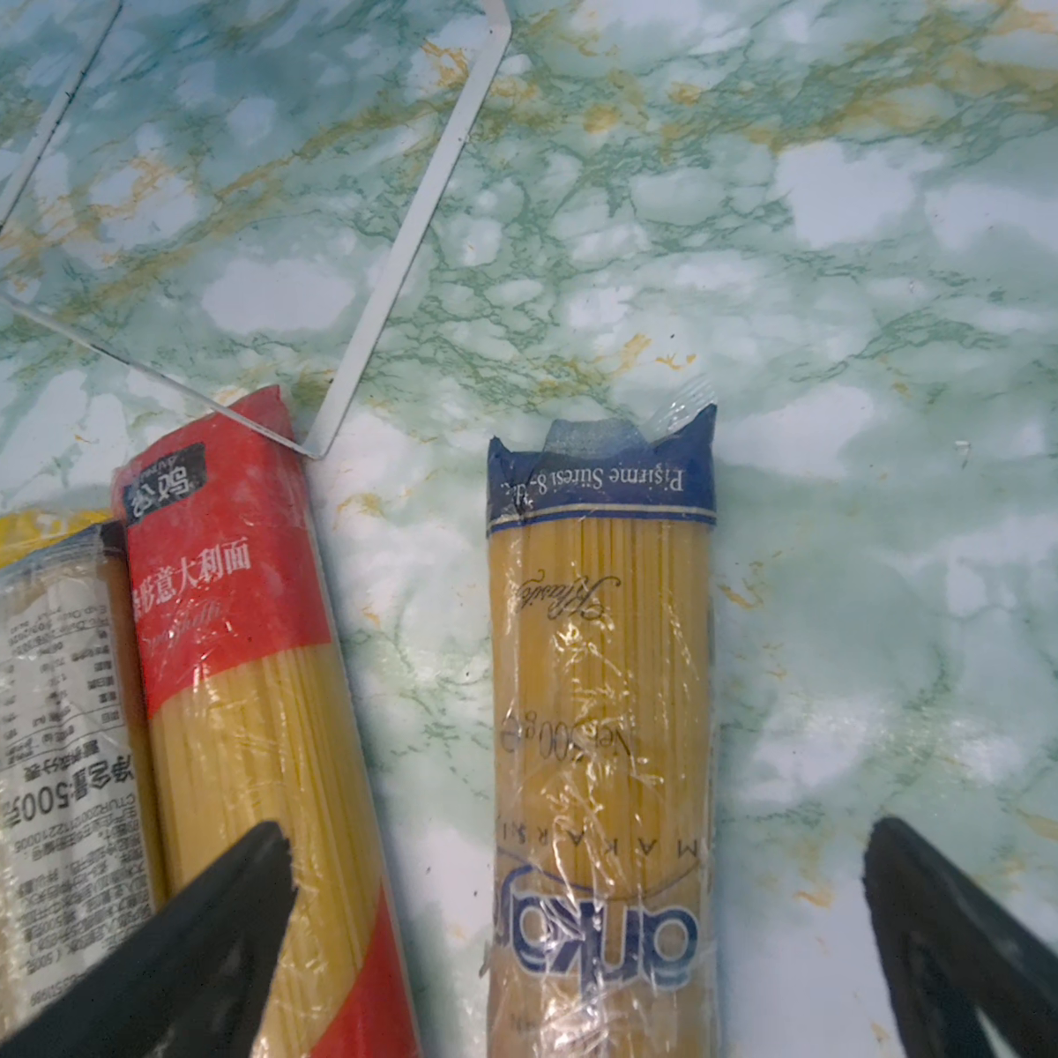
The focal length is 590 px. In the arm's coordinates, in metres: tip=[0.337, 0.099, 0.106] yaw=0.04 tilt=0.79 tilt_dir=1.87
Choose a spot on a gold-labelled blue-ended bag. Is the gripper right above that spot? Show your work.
Gold-labelled blue-ended bag: at (601, 697)
Going straight down, the gripper lands at: (626, 795)
Offset right in the image ≈ -0.005 m
Offset up in the image ≈ 0.022 m
Image right, in the arm's axes = (cos(yaw), sin(yaw)) = (cos(0.04), sin(0.04)) = (0.999, 0.040)
Image up, in the arm's axes = (-sin(yaw), cos(yaw)) = (-0.040, 0.999)
Move = offset right × image right + offset up × image up = -0.005 × (0.999, 0.040) + 0.022 × (-0.040, 0.999) = (-0.006, 0.022) m
New position = tip + move = (0.337, 0.099) + (-0.006, 0.022) = (0.331, 0.121) m
Length of the move = √((-0.006)² + 0.022²) = 0.023 m
Lined up (within 0.02 m)? 0.023 ≥ 0.02, so no
